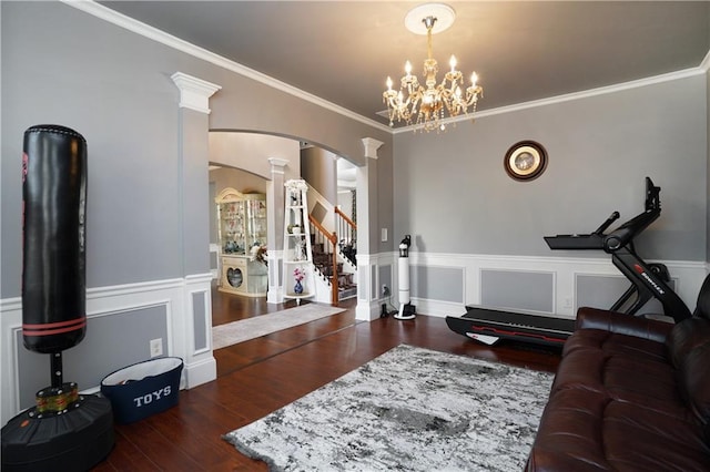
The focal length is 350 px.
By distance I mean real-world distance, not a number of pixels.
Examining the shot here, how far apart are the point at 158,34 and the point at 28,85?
978 mm

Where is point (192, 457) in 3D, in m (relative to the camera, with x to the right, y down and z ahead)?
(-0.93, 1.27, 2.03)

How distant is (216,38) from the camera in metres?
2.81

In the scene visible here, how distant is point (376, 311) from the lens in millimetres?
5152

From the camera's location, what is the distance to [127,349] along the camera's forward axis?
8.42 ft

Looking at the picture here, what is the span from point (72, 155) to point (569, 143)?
468cm

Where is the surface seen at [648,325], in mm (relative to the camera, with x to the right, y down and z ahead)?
(2116, 644, 2553)

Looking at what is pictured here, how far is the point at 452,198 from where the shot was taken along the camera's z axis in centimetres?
498

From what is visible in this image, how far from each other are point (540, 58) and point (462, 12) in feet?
3.81

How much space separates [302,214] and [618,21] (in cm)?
511

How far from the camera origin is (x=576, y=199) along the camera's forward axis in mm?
4152

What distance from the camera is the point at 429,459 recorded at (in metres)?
1.97

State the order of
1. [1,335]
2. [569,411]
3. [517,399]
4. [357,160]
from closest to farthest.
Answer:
[569,411]
[1,335]
[517,399]
[357,160]

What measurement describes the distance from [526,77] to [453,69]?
1853mm

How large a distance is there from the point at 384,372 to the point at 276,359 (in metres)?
1.12

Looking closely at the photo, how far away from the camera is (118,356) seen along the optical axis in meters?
2.52

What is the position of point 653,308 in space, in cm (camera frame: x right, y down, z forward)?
(316, 77, 375)

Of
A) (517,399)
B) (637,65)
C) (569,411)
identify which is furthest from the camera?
(637,65)

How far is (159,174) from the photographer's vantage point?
2752mm

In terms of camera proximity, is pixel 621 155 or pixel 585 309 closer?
pixel 585 309

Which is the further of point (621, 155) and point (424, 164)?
point (424, 164)

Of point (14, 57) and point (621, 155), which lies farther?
point (621, 155)

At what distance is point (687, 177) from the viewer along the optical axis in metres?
3.58
